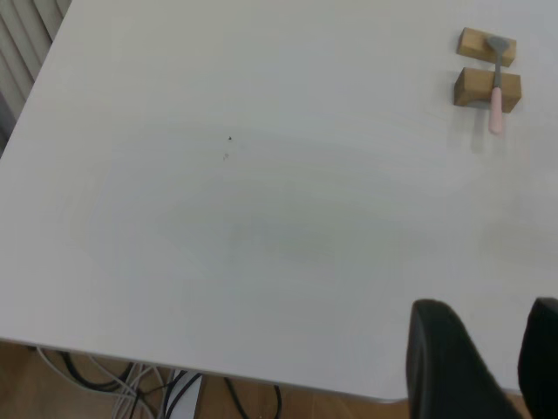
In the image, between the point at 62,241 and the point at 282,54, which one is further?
the point at 282,54

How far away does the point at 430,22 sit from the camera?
63.8 cm

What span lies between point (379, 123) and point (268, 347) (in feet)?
0.87

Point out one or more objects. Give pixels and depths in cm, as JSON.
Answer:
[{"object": "spoon", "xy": [496, 92], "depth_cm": 55.5}]

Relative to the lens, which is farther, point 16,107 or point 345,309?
point 16,107

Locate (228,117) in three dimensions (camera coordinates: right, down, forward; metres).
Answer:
(-0.060, -0.105, 0.570)

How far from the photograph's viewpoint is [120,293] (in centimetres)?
48.1

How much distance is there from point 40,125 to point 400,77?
0.39 metres

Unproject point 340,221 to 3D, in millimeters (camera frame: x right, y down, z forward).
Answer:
(54, 5, 520)

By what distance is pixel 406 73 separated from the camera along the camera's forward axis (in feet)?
1.98

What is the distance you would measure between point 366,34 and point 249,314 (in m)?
0.36

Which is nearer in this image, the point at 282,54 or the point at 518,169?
the point at 518,169

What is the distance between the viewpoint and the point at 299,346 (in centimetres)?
46.6

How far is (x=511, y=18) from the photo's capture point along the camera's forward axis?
645mm

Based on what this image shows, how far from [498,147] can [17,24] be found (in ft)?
2.21

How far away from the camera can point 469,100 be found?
0.58 m

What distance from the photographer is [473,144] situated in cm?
56.4

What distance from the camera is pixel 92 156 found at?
0.54 meters
